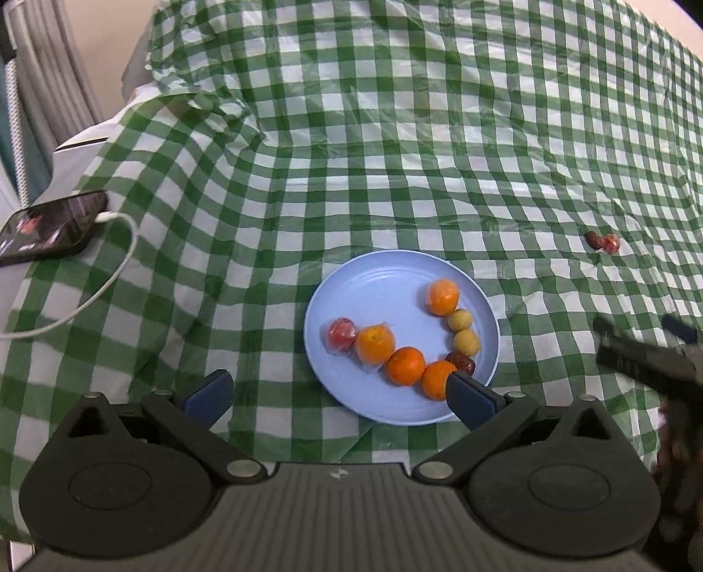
- Let me know how far beyond pixel (457, 555) pixel (182, 165) sits along the viewing direction. (Unit: meters) Format: JSON
- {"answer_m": 0.316}
- Let me know how far beyond pixel (154, 360) pixel (554, 229) sits along the viewing direction. (Unit: meters) Format: JSON
- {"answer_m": 0.176}
- What is the depth value of pixel (309, 255) in meters? Format: JSON
- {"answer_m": 0.406}
- If I'm looking through this camera, how far away is pixel (270, 31) in meters? Format: JSON
- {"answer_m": 0.407}
- Tell me the distance between the camera and pixel (156, 82). (Unit: meters) Format: JSON
- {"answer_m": 0.383}
